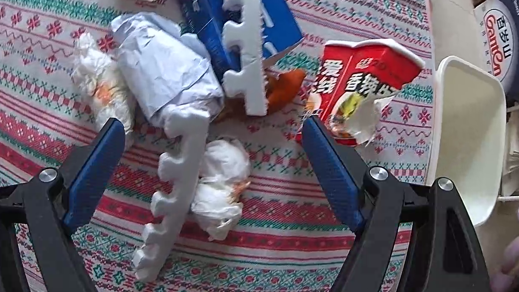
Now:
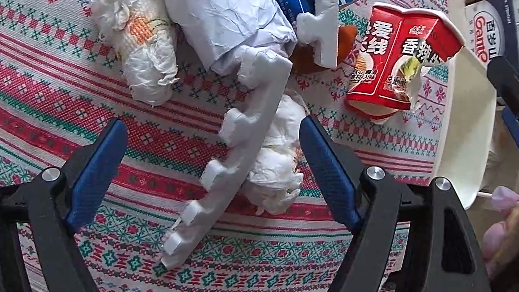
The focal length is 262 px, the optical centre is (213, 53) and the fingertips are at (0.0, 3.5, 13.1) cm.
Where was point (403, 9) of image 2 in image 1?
[356, 43]
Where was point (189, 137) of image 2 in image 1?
[153, 175]
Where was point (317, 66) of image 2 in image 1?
[248, 114]
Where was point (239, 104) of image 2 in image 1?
[176, 149]
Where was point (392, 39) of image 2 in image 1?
[340, 76]
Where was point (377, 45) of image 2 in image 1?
[326, 84]
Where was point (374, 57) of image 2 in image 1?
[322, 96]
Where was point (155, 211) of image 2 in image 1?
[131, 233]
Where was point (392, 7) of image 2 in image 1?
[343, 43]
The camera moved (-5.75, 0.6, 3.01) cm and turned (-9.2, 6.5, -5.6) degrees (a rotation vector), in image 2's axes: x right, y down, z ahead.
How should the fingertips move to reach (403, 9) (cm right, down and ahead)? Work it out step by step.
Same point in image 1: (356, 43)
Lens distortion: too large to triangulate
Depth ≈ 16.1 cm
Right of the camera ≈ 14.7 cm
Down from the camera ≈ -3.3 cm
From the fingertips = (right, down, depth) - fingertips = (14.7, -3.3, 16.1) - (0.0, 3.5, 13.1) = (14.7, -6.8, 3.0) cm
Between the fingers? no
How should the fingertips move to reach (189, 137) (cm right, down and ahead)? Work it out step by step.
Same point in image 1: (153, 175)
Lens distortion: too large to triangulate
Depth ≈ 15.0 cm
Right of the camera ≈ -1.4 cm
Down from the camera ≈ 5.0 cm
From the fingertips = (right, down, depth) - fingertips = (-1.4, 5.0, 15.0) - (0.0, 3.5, 13.1) = (-1.4, 1.5, 1.9) cm
Between the fingers? no
